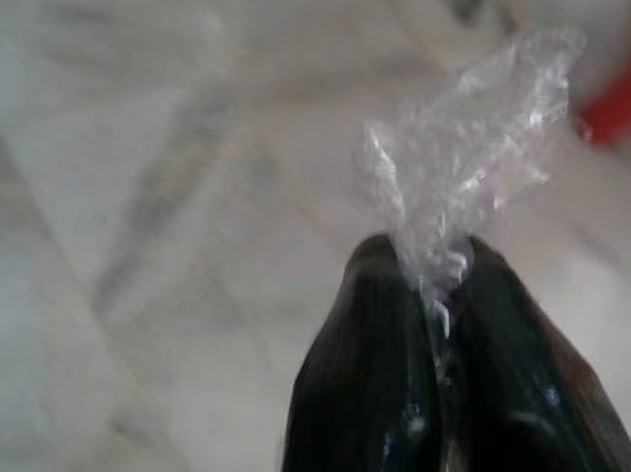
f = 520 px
How far is it from the point at x=263, y=30 over to the point at x=452, y=41 in centimetres? Format: JSON
Answer: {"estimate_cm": 31.8}
Camera-to-point at x=187, y=5 range in centimetres? Format: JSON
Answer: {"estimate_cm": 89.3}
From the camera's point of view, is the point at x=494, y=5 more than 200 cm away? Format: JSON
Answer: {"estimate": false}
Could you check which is nearer to the camera, the point at x=43, y=120 or the point at x=96, y=387? Format: JSON
Answer: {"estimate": "point at x=96, y=387"}
